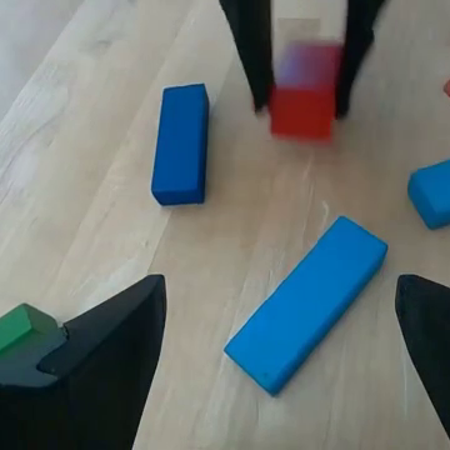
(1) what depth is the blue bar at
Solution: In camera coordinates, the blue bar has a depth of 16.0 centimetres.
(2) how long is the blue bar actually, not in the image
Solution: The real-world length of the blue bar comes to approximately 7.5 centimetres.
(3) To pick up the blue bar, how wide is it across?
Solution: The blue bar has a width of 2.6 centimetres.
